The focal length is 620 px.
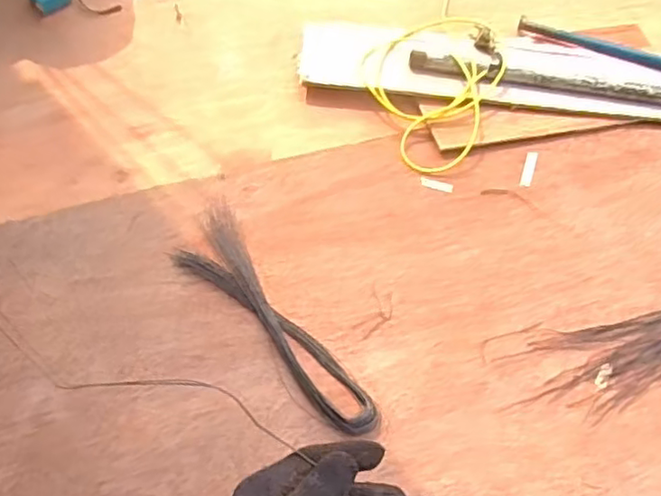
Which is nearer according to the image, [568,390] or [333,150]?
[568,390]

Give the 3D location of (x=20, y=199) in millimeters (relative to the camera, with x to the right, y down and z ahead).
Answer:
(-561, -87, 1088)

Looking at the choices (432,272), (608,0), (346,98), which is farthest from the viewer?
(608,0)

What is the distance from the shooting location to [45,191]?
109.6 centimetres

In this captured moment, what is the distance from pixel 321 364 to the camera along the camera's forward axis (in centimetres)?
95.1

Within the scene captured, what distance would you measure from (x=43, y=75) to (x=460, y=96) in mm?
839

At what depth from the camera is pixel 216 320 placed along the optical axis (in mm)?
975

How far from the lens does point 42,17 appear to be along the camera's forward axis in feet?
4.494

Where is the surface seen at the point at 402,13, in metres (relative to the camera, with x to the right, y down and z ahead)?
(0.154, -0.522, 1.526)

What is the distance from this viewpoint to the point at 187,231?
3.522 ft

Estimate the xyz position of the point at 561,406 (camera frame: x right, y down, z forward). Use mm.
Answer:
(352, 246, 957)

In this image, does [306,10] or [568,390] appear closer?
[568,390]

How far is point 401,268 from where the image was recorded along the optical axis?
1072 millimetres

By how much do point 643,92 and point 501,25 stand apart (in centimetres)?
32.9

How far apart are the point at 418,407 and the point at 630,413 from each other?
0.331 metres

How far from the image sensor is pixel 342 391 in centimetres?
92.7

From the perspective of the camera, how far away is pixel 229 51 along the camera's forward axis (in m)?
1.383

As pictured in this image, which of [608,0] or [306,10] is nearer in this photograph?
[306,10]

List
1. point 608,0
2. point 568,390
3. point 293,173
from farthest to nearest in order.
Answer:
1. point 608,0
2. point 293,173
3. point 568,390

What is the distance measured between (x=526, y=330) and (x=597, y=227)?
288 mm

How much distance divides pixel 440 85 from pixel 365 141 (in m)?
0.191

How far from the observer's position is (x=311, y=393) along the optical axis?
919mm

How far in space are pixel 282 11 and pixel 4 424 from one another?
1078 millimetres
